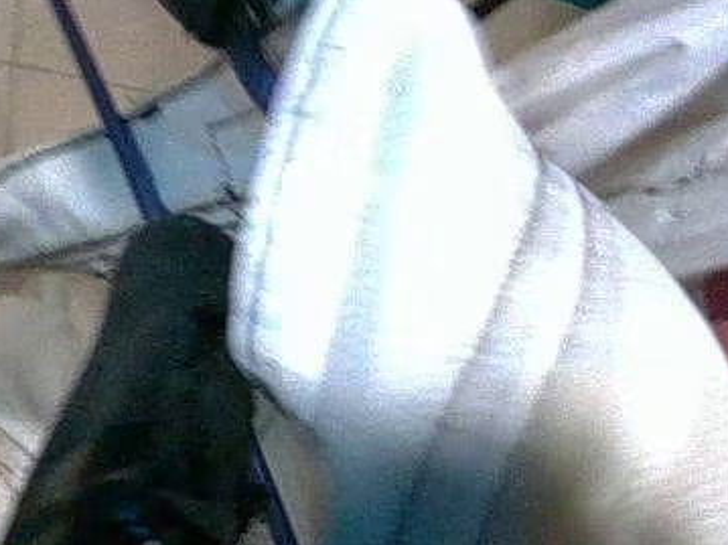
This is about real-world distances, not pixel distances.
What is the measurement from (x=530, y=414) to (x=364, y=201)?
20mm

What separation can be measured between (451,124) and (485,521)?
0.098ft

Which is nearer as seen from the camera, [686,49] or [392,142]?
[392,142]

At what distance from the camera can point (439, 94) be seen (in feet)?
0.204

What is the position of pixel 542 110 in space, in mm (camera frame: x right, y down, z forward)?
(111, -103, 514)

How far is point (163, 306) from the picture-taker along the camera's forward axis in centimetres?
7.2

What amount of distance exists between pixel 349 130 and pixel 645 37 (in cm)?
44.9

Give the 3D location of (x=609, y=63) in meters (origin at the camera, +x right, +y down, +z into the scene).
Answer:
(0.142, -0.123, 0.478)

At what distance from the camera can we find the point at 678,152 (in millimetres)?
550

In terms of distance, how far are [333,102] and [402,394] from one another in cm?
2.2

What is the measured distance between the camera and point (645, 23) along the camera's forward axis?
1.534ft

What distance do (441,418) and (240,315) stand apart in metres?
0.017

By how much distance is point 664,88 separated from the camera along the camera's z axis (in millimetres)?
467

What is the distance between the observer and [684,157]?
0.545 metres

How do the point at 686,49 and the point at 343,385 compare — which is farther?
the point at 686,49

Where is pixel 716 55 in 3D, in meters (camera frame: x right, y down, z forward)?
(0.191, -0.118, 0.447)

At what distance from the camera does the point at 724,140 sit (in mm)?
532

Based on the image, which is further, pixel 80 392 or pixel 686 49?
pixel 686 49

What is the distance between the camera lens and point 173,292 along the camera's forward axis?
0.075m

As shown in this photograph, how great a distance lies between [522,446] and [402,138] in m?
0.024

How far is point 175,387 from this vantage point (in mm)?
65
